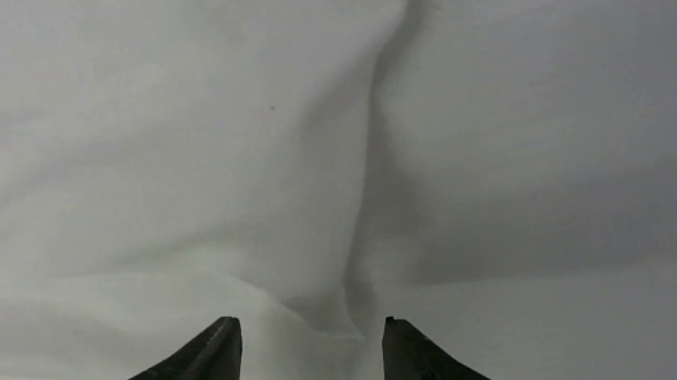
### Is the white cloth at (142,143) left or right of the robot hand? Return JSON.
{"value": "left"}

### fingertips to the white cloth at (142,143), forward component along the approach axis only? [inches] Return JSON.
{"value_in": 1.6}

